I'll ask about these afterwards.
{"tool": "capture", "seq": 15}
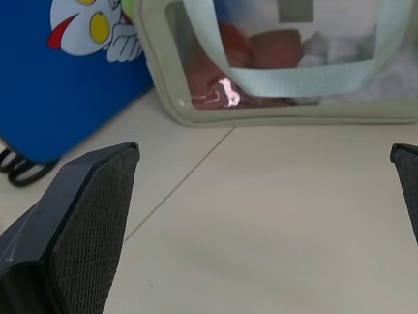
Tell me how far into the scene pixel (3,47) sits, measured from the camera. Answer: 28.7 centimeters
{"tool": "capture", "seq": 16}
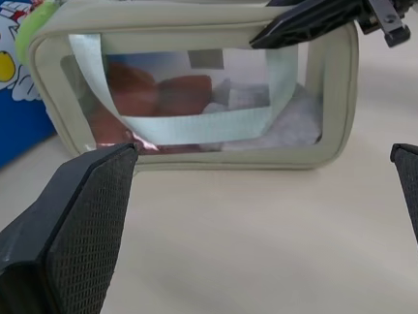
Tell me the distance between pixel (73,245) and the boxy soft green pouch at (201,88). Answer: 25.6 centimeters
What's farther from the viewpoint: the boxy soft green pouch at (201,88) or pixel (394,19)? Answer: the boxy soft green pouch at (201,88)
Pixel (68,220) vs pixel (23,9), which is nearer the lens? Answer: pixel (68,220)
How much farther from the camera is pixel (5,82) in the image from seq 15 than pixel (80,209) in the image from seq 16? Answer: 22.9 centimeters
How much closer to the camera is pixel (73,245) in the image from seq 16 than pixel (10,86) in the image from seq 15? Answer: 23.6 centimeters
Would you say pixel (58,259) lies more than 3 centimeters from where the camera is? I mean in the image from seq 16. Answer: yes
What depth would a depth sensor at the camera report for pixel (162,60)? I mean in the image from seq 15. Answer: 32.0 centimeters
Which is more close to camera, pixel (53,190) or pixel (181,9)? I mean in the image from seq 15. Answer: pixel (53,190)
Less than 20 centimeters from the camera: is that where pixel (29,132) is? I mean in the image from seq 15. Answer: no
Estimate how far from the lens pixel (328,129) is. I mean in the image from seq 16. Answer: 30.1 centimeters
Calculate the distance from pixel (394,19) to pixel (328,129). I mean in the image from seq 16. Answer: 11.0 centimeters
